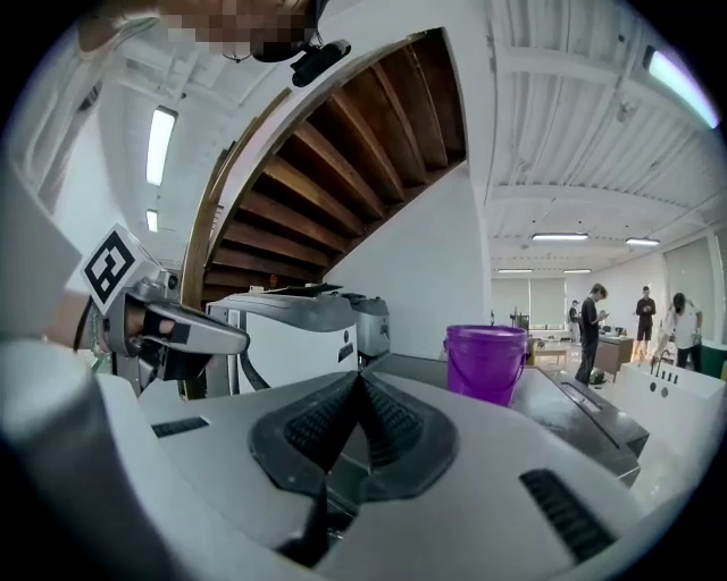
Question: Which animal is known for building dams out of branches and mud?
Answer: The beaver

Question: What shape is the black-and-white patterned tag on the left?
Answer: The tag is square and tilted so that it looks like a diamond.

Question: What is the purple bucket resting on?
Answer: The purple bucket is resting on a flat, grey surface.

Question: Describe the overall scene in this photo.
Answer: This is a wide fisheye view of a bright indoor room with white walls and ceiling lights, seen from just behind a gripper. A wooden staircase rises in the background, and a purple bucket stands ahead on the right. Several people are standing in the far right part of the room.

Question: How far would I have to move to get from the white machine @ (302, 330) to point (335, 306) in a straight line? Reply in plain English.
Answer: A straight line from the white machine @ (302, 330) to point (335, 306) would be 188 mm long.

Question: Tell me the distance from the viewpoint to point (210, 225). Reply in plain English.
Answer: The z-distance from the camera to point (210, 225) is 1059 mm.

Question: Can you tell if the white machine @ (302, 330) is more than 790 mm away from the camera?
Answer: No.

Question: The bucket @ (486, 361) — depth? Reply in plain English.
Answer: The camera is separated from the bucket @ (486, 361) by 243 mm.

